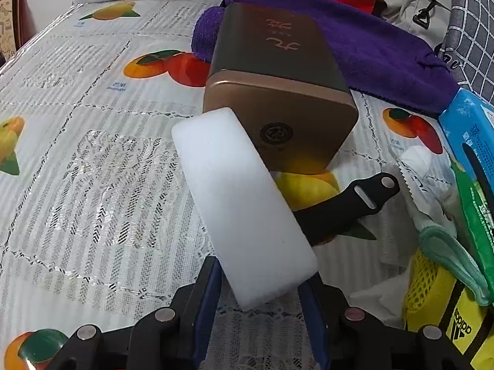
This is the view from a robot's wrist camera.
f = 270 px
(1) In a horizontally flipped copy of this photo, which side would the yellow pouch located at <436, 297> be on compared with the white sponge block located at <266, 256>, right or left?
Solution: left
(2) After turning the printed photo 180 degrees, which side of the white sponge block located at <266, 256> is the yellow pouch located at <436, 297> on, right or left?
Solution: left
